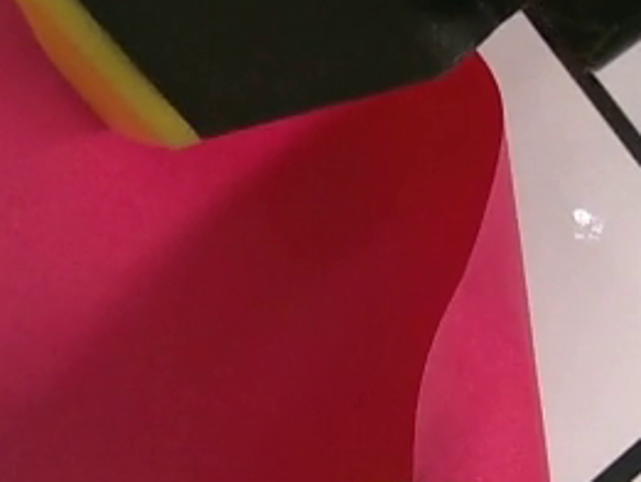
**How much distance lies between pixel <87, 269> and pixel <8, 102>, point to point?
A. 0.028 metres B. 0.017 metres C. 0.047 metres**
A

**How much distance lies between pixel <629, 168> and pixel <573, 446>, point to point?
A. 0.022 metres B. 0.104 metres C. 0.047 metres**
C

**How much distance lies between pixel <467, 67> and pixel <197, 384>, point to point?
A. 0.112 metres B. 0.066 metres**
B

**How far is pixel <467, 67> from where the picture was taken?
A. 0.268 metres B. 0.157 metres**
B

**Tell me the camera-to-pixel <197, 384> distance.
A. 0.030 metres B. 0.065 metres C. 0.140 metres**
C

